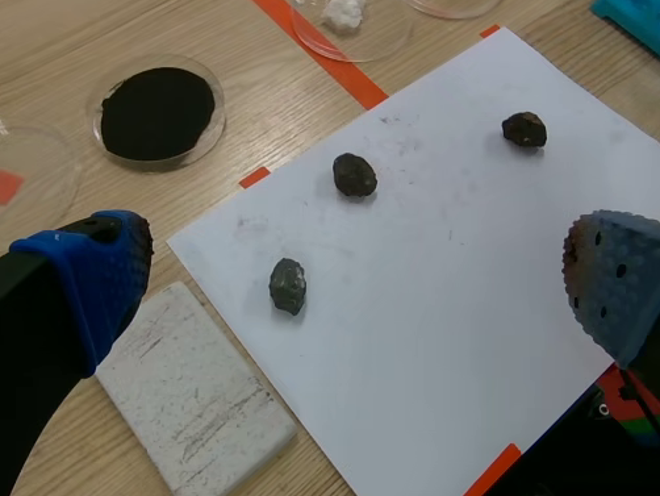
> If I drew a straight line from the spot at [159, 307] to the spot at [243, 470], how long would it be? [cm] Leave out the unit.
9.2
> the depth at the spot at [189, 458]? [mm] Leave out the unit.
239
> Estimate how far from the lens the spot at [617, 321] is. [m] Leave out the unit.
0.095
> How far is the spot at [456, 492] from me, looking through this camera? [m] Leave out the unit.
0.251
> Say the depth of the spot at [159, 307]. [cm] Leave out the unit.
26.7
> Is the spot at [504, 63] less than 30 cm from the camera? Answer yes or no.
no
